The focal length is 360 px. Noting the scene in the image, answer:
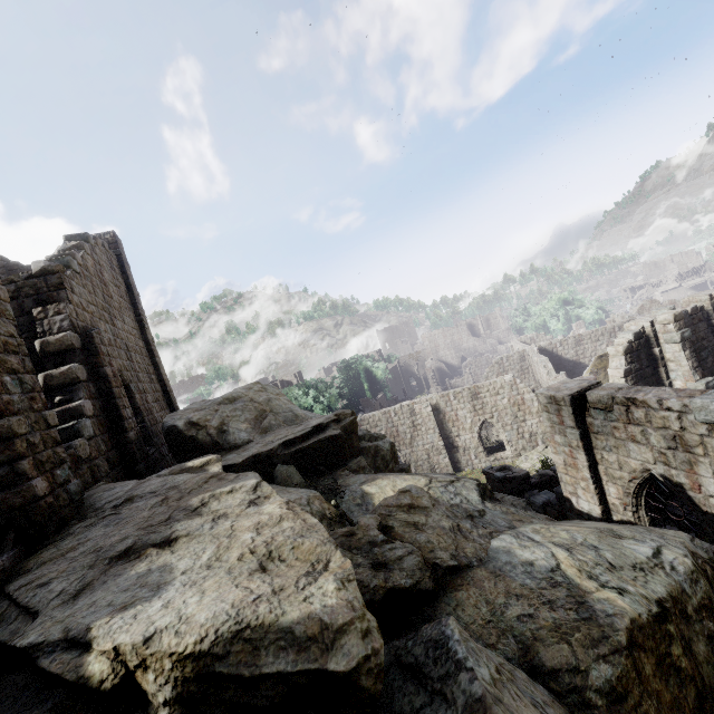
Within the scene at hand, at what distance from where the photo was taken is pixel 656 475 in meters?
8.66

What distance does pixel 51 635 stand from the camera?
10.3 ft

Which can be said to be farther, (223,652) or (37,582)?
(37,582)

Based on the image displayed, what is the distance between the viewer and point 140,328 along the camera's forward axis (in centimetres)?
1881

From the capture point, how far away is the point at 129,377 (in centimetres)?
1408

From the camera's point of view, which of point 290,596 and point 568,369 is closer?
point 290,596

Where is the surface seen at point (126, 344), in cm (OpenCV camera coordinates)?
(-987, -55, 1529)

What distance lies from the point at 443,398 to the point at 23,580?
26465 mm

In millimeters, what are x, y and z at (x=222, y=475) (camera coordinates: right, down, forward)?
(-2264, 2001, 6012)

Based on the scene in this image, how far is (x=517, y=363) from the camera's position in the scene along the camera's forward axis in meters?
35.5

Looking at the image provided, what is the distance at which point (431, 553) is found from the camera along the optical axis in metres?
5.41

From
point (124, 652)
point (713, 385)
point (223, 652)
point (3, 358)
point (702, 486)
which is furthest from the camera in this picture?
point (713, 385)

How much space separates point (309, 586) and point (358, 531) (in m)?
3.08

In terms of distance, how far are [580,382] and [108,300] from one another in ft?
58.3

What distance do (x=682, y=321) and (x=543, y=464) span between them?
11397mm

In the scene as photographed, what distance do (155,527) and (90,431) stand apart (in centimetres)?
531

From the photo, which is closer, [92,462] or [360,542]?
[360,542]

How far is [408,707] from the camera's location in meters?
2.99

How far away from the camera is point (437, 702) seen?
2.86 meters

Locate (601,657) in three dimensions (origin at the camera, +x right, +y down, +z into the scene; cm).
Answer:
(246, 302, 358)

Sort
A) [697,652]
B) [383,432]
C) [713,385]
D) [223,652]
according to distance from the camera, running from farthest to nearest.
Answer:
[383,432] → [713,385] → [697,652] → [223,652]

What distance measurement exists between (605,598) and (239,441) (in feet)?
33.2

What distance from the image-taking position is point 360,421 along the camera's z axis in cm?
3050
